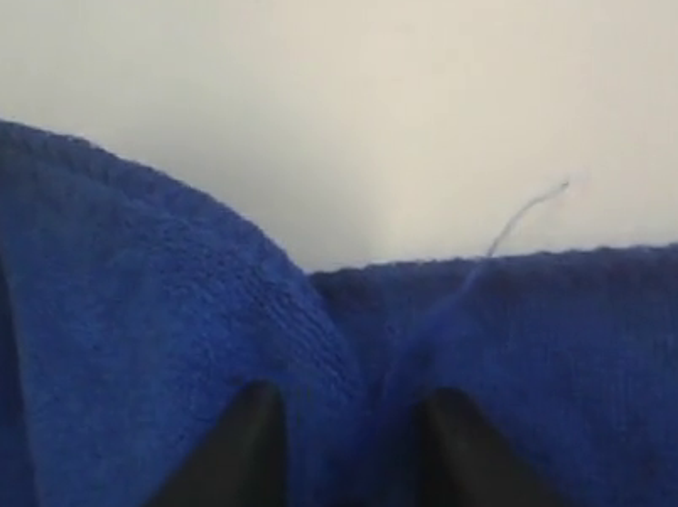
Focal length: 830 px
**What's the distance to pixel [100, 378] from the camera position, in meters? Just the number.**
0.135

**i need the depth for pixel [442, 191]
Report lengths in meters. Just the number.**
0.136

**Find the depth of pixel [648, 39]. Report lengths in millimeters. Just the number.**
122

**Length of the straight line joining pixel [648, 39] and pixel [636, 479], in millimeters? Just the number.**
63

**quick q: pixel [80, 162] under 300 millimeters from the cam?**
Yes.

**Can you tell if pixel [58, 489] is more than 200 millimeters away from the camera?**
No.

